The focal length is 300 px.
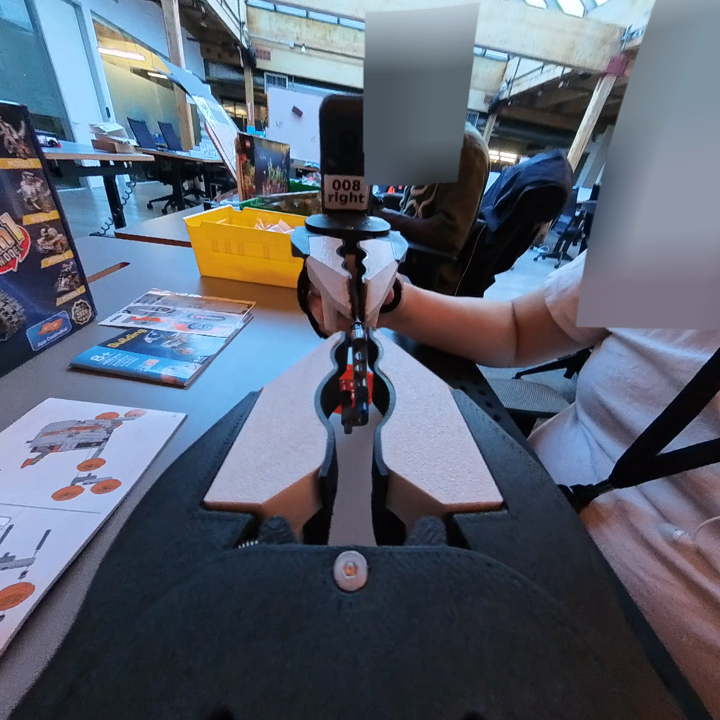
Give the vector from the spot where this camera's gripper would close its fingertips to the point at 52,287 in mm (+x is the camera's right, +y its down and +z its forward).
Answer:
(-338, -65, 180)

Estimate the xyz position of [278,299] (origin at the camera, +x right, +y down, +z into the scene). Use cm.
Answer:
(-14.7, -10.8, 54.1)

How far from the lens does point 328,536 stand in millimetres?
212

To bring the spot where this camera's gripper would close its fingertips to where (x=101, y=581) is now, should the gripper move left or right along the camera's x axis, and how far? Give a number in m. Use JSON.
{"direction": "left", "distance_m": 0.045}

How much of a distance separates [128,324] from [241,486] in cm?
44.2

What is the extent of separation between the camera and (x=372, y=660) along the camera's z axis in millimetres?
41

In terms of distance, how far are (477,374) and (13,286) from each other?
0.50m

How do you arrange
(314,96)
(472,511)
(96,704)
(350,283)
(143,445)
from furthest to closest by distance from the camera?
1. (314,96)
2. (143,445)
3. (350,283)
4. (472,511)
5. (96,704)

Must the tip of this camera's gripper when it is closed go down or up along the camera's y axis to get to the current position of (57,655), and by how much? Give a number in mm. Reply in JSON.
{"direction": "down", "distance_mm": 58}

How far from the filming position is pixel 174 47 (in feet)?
15.40

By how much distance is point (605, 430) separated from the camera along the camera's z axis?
0.29 m

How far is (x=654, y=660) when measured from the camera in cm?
16.2

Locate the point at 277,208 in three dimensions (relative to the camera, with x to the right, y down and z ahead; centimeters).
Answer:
(-21.8, -40.2, 80.2)

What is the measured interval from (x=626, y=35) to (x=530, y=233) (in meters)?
6.46

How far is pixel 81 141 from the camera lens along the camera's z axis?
14.940 ft

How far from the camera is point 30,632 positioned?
0.15 m

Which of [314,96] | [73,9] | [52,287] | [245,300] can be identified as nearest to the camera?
[52,287]

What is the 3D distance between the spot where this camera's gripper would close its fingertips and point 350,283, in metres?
0.04

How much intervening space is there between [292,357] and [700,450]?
379 mm

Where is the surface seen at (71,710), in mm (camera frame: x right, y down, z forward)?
(-36, 44, 38)

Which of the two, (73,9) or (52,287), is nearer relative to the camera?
(52,287)

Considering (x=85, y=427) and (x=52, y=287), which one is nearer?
(x=85, y=427)

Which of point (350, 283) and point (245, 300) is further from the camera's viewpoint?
point (245, 300)

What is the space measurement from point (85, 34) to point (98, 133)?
4.48 m

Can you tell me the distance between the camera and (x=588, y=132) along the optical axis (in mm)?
4957

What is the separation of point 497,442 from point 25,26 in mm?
7042

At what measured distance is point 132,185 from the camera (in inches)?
152.21
